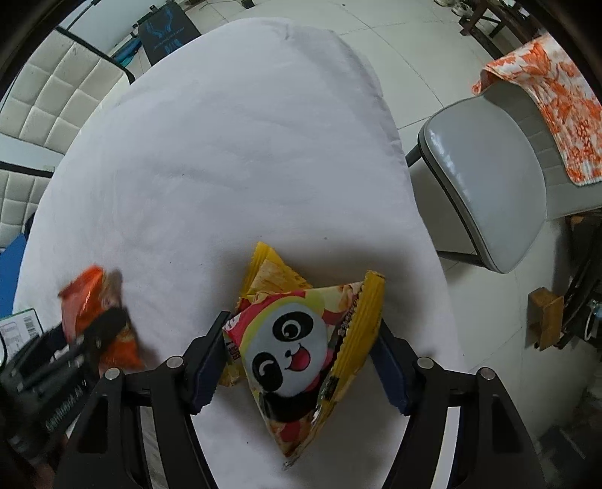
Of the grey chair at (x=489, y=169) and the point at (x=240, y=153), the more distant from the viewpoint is the grey chair at (x=489, y=169).
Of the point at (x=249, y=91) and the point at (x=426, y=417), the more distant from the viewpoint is the point at (x=249, y=91).
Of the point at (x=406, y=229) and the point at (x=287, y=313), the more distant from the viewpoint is the point at (x=406, y=229).
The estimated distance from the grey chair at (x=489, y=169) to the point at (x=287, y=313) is 21 in.
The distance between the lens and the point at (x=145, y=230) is 5 in.
